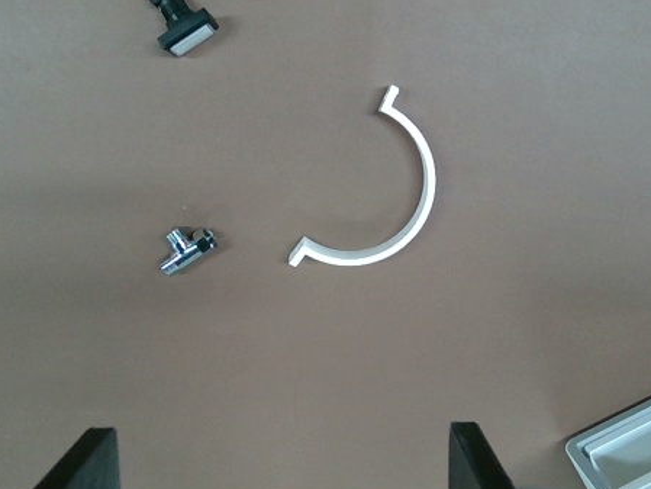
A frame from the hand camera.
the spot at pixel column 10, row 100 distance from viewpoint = 51.7 centimeters
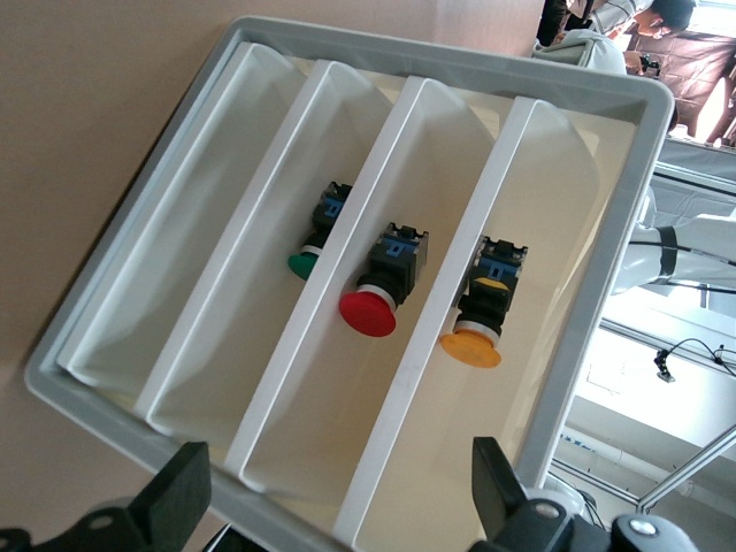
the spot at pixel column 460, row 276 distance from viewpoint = 22.5 centimeters
